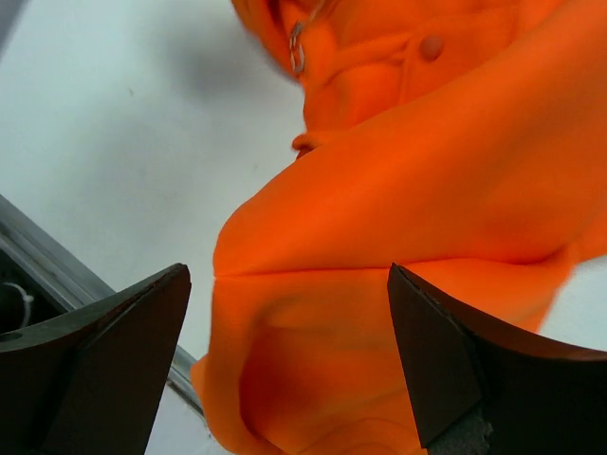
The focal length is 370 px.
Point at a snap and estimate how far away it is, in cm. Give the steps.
Position in the image: (432, 45)
Endpoints: (423, 38), (440, 54)
Span in pixels = sqrt((440 - 423)^2 + (54 - 38)^2) = 23 px
Actual span: about 1.7 cm
Distance from the camera = focal length * actual span / span in pixels = 370 * 1.7 / 23 = 27.3 cm
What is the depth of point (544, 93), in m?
0.16
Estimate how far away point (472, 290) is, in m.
0.19
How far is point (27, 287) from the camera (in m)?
0.45
